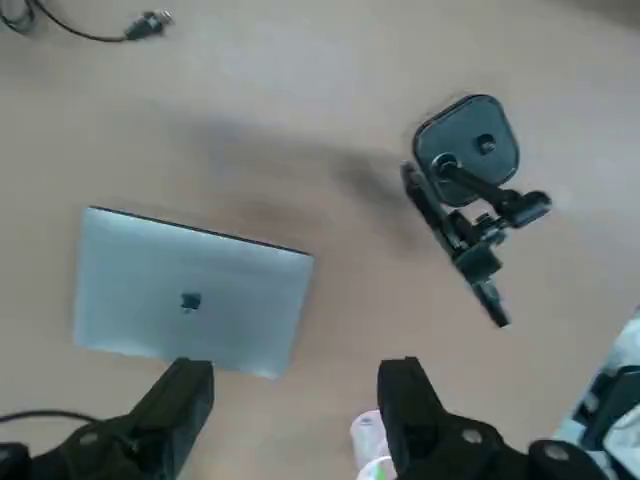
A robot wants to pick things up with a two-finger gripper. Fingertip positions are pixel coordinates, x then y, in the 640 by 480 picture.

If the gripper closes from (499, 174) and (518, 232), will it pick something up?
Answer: Yes

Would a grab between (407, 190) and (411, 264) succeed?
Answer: No

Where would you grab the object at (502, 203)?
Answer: [[445, 286], [502, 254]]

